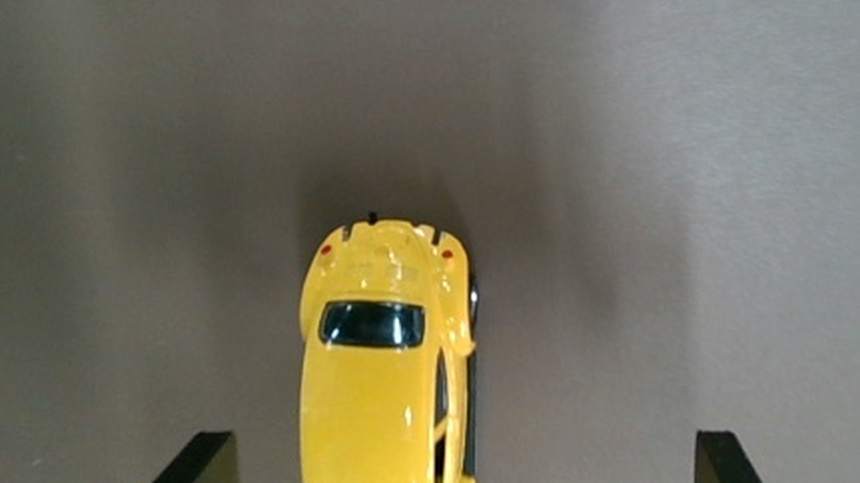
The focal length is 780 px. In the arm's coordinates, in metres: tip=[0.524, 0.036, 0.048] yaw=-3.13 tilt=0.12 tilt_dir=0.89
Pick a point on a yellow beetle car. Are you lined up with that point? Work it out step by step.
Yellow beetle car: pixel (388, 304)
Going straight down, the gripper lands at: (495, 337)
Offset right in the image ~ -0.024 m
Offset up in the image ~ 0.020 m
Image right, in the arm's axes = (cos(yaw), sin(yaw)) = (cos(-3.13), sin(-3.13)) = (-1.000, -0.012)
Image up, in the arm's axes = (-sin(yaw), cos(yaw)) = (0.012, -1.000)
Move = offset right * image right + offset up * image up = -0.024 * (-1.000, -0.012) + 0.020 * (0.012, -1.000) = (0.024, -0.020) m
New position = tip + move = (0.524, 0.036) + (0.024, -0.020) = (0.548, 0.016) m
Length of the move = sqrt(0.024**2 + (-0.020)**2) = 0.031 m
Lined up (within 0.02 m)? 0.031 >= 0.02, so no
